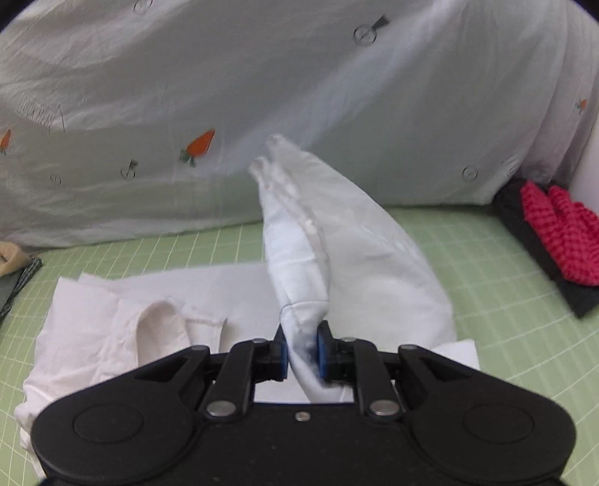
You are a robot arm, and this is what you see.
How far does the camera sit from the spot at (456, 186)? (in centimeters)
About 42 centimeters.
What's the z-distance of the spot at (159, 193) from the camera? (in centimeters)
About 40 centimeters.
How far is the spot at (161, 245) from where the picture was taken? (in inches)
About 17 inches.
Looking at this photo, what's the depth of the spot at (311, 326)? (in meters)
About 0.12 meters.
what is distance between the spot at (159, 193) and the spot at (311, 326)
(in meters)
About 0.39 meters.
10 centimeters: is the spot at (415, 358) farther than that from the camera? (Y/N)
N.
